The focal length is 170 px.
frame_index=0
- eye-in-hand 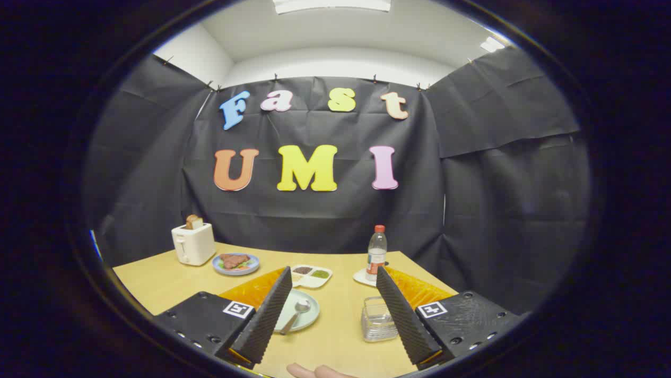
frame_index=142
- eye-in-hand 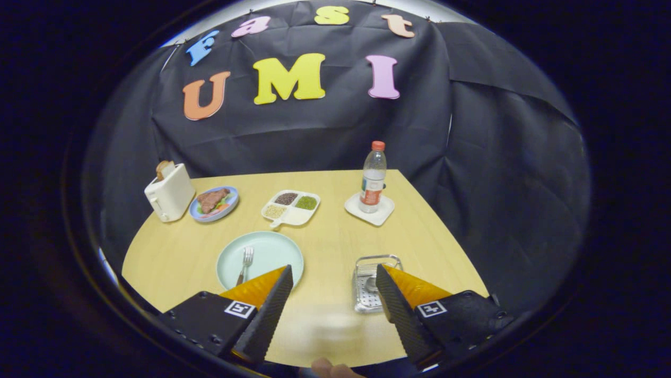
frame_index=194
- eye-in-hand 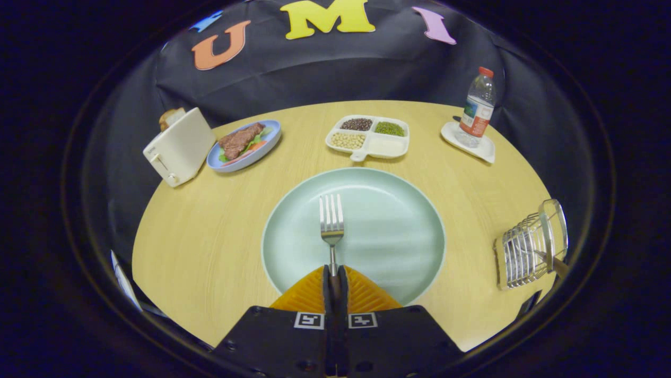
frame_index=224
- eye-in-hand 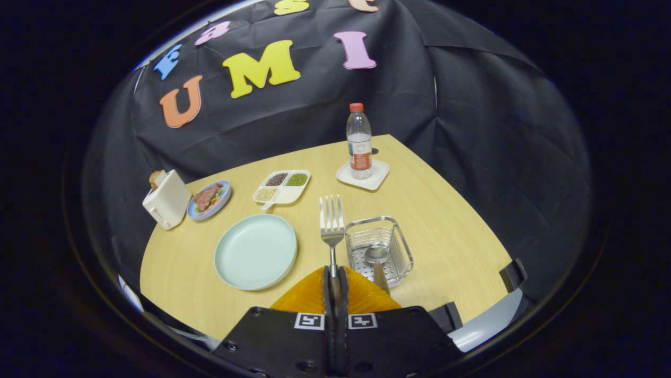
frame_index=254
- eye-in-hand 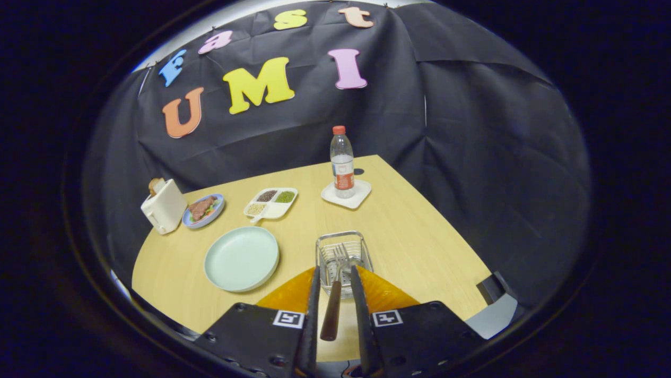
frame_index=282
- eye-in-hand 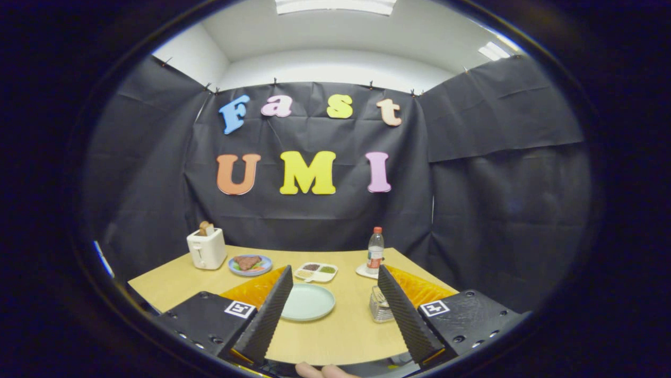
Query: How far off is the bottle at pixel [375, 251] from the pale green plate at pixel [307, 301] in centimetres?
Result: 33.4 centimetres
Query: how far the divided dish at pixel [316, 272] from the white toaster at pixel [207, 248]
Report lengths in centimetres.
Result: 47.4 centimetres
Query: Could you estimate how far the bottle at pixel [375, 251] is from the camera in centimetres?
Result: 60.7 centimetres
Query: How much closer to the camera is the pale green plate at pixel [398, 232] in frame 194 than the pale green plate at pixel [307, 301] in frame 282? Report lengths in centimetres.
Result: 21.7 centimetres
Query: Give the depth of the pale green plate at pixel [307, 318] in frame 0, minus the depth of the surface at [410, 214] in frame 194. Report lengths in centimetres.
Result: 6.9 centimetres
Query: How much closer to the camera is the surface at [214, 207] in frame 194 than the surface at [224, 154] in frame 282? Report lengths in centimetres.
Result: 71.9 centimetres
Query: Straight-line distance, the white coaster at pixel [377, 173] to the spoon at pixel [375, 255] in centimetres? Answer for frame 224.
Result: 29.4 centimetres
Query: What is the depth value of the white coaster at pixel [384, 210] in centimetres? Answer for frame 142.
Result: 51.3 centimetres
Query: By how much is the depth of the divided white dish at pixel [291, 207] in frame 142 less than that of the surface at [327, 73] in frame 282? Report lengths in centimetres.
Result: 59.7 centimetres
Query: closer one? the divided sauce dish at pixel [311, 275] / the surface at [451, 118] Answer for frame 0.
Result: The divided sauce dish at pixel [311, 275]
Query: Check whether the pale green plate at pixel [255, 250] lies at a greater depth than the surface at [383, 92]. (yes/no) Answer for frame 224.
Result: No
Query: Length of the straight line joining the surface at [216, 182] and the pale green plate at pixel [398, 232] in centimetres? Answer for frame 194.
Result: 37.0 centimetres
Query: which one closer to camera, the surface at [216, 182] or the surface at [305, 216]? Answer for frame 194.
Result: The surface at [305, 216]
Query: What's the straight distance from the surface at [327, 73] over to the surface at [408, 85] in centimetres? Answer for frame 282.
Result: 73.3 centimetres
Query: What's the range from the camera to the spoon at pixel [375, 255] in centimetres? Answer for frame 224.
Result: 26.2 centimetres
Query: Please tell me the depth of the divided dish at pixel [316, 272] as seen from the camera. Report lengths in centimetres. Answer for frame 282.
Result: 62.2 centimetres
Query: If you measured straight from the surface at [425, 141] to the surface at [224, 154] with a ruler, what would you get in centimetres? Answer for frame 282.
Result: 146.0 centimetres
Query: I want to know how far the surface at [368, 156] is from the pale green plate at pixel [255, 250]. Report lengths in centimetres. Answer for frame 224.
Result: 37.8 centimetres
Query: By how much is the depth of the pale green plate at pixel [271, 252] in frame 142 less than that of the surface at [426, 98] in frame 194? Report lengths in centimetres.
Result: 24.6 centimetres
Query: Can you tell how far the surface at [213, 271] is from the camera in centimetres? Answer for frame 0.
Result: 43.1 centimetres
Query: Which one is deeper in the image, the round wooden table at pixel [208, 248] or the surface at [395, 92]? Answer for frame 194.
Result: The surface at [395, 92]
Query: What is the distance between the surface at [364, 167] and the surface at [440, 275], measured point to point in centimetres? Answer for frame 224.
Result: 34.9 centimetres
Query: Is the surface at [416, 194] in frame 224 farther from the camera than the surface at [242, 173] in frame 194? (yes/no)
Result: Yes
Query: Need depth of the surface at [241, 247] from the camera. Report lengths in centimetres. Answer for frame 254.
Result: 35.6 centimetres
